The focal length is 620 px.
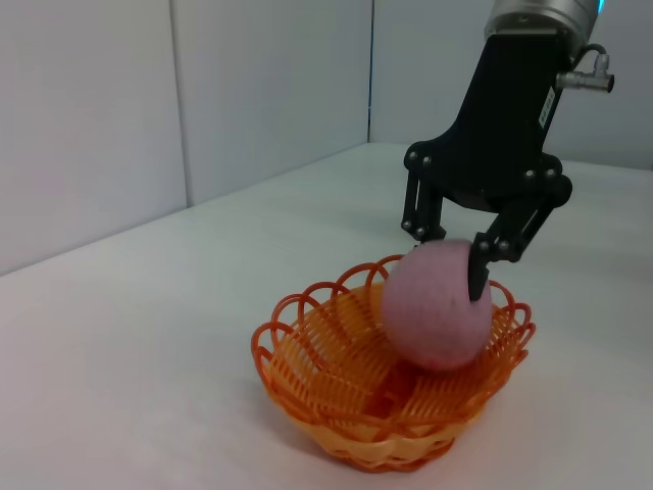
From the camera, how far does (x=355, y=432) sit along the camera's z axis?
26.2cm

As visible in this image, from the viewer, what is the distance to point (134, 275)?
0.469 m

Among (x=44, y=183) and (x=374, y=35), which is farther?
(x=374, y=35)

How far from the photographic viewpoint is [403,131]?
855 millimetres

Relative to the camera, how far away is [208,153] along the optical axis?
0.603 metres

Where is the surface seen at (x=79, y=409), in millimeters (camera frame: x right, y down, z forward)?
(-125, 84, 325)

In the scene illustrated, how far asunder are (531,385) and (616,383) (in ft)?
0.153

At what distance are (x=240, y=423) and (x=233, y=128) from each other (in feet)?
1.237

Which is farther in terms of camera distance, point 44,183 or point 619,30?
point 619,30

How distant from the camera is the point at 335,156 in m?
0.796

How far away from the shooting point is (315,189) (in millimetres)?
669

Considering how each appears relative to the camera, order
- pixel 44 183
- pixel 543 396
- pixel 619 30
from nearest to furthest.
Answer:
pixel 543 396 → pixel 44 183 → pixel 619 30

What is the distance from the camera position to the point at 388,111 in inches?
33.64

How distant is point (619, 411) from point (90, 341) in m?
0.301

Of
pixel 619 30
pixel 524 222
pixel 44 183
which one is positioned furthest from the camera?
pixel 619 30

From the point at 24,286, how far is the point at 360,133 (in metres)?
0.511

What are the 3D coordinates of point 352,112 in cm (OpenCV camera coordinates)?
(4.3, -17.7, 81.4)

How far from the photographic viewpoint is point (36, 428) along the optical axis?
0.313 metres

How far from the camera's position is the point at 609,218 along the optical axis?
0.577 m

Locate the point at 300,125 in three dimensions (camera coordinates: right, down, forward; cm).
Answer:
(-2.2, -14.3, 72.1)

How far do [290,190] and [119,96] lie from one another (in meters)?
0.215

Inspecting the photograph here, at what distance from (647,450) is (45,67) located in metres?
0.441

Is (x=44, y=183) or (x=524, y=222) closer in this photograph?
(x=524, y=222)
